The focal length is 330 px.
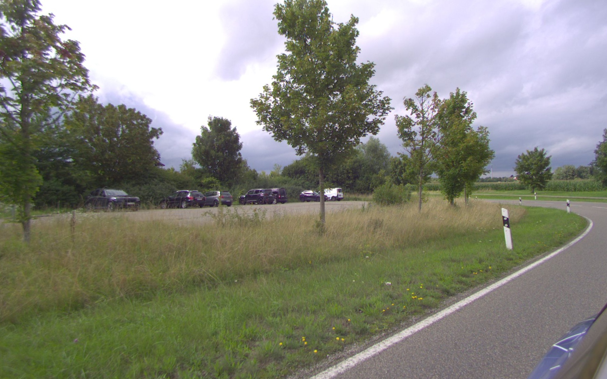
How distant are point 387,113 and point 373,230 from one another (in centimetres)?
346

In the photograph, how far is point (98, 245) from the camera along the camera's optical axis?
6.79 meters

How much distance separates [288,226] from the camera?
9.96m

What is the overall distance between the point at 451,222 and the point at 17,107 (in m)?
14.3

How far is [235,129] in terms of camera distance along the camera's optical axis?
4440 cm

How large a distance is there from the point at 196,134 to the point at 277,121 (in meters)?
35.2

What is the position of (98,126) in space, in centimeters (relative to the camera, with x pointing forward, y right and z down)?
(2817, -1782, -527)

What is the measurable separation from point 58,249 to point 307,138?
21.1 feet

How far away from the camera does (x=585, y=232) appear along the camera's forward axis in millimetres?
11339

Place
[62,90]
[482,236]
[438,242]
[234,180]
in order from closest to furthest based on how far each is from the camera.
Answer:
[62,90], [438,242], [482,236], [234,180]

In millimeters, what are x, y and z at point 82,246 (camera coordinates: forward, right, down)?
(6516, -4396, 1080)

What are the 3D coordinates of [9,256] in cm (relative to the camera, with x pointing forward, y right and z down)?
(602, -542, 118)

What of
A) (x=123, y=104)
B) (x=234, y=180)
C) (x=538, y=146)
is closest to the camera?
(x=123, y=104)

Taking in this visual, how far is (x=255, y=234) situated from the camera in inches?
372

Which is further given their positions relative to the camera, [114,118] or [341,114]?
[114,118]

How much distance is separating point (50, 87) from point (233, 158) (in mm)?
35981

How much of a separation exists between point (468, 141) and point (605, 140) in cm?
4050

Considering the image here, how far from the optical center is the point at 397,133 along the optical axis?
54.9 feet

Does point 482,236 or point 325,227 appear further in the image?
point 482,236

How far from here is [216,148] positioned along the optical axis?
42.0 metres

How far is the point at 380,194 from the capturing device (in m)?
23.7

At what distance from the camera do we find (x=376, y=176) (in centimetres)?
5563

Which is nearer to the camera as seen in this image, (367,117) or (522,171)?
(367,117)
